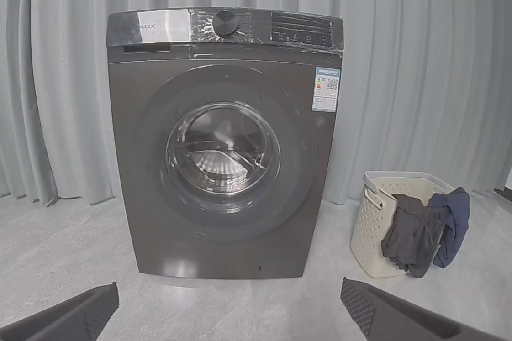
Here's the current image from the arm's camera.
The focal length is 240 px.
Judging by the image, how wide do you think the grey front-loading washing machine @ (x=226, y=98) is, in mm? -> roughly 580 millimetres
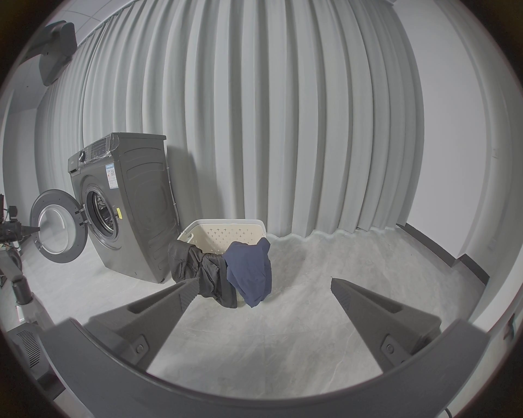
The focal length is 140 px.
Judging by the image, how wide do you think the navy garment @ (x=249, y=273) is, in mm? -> roughly 163 millimetres
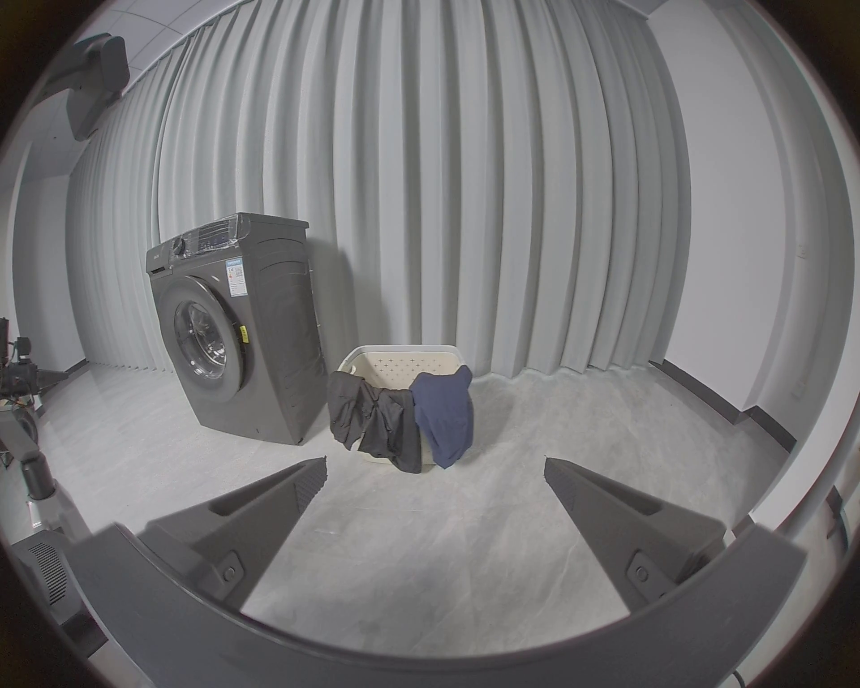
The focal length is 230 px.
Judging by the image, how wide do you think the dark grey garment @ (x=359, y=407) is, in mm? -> roughly 258 millimetres
